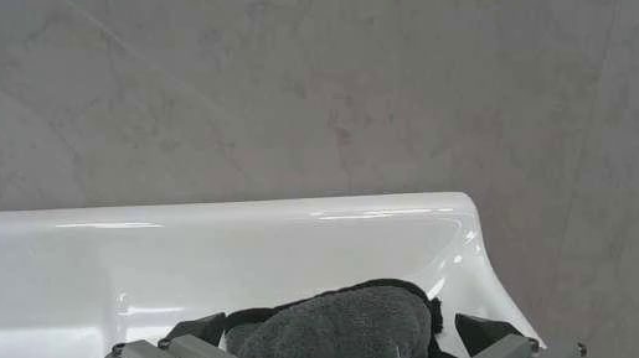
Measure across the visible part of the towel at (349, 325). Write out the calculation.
Real size ≈ 9.7 cm
Endpoints: (240, 325), (432, 325)
Size in pixels = 432 - 240 = 192 px
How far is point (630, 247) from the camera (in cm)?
35.0
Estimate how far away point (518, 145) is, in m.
0.307
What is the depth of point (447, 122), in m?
0.295
